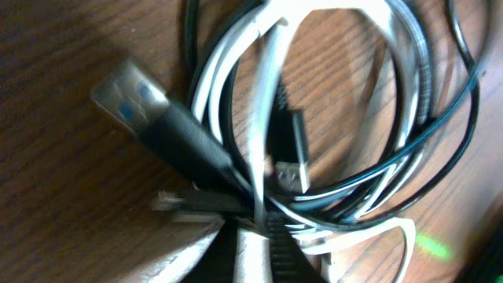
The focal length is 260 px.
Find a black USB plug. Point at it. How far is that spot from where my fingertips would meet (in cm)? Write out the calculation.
Where the fingertips would meet: at (250, 232), depth ≈ 9.5 cm
Black USB plug: at (287, 138), depth ≈ 9.4 cm
Ahead = object depth - fingertip depth = 9.4 - 9.5 = -0.1 cm
Right of the fingertips ≈ 1.3 cm
Down from the fingertips ≈ -3.5 cm
Straight-line distance = sqrt(ahead^2 + right^2 + down^2) = sqrt((-0.1)^2 + 1.3^2 + (-3.5)^2) = 3.7 cm
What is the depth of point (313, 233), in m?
0.111
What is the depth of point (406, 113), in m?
0.134
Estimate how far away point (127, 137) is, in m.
0.078
